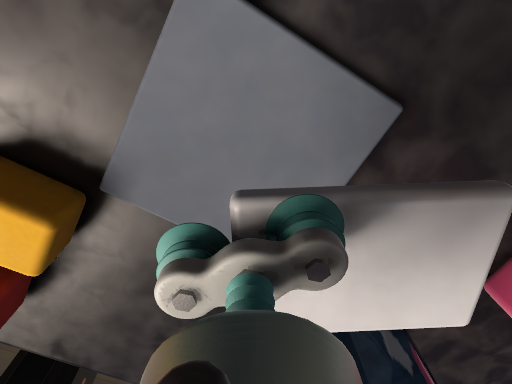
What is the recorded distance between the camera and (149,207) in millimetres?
265

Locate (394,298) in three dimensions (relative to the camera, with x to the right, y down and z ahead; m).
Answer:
(0.066, 0.051, 0.148)

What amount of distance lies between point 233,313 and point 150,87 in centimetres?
20.1

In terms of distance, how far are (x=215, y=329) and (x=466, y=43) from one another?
10.48 inches

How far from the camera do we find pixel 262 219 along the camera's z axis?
12.6cm

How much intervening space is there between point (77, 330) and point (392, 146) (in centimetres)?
37.0

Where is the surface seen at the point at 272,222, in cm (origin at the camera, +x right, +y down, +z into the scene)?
(0.7, 1.2, 12.5)

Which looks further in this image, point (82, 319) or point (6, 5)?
point (82, 319)

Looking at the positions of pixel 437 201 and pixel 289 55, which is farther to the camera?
pixel 289 55

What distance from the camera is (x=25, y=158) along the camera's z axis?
25.4cm

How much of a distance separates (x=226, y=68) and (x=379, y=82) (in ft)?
0.379

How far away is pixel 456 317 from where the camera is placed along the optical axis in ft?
0.508

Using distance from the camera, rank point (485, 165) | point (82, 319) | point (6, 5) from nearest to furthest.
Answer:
point (6, 5), point (485, 165), point (82, 319)

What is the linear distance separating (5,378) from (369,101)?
3.341ft

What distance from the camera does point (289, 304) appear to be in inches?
5.80

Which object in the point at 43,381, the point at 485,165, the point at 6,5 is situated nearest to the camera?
the point at 6,5

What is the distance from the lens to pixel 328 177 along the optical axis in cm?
25.7

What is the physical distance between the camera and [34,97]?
0.766ft

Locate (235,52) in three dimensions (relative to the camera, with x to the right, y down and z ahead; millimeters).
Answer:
(-14, -96, 215)

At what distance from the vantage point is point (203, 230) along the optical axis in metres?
0.126

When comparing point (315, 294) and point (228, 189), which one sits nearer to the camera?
point (315, 294)

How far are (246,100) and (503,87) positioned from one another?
198 millimetres

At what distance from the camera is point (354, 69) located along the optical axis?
0.758 feet
